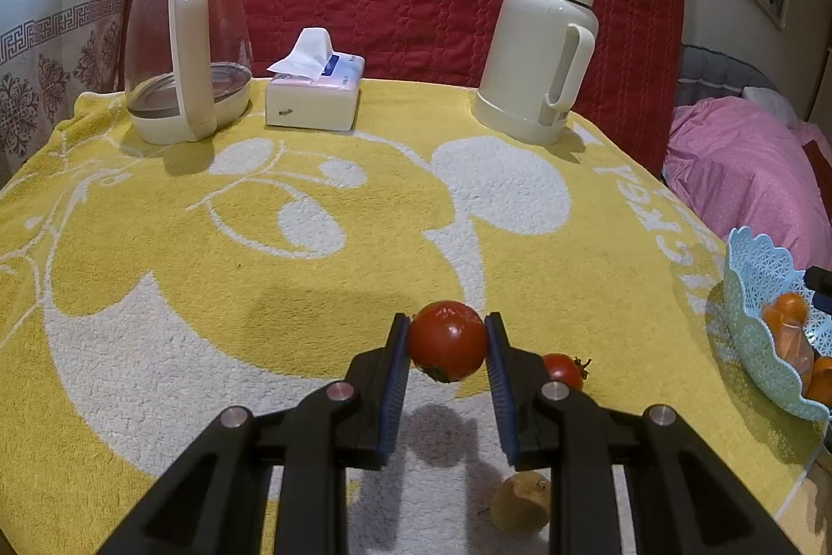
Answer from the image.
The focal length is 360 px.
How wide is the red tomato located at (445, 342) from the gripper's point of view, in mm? 28
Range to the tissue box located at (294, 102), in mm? 313
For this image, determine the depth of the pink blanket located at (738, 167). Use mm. 918
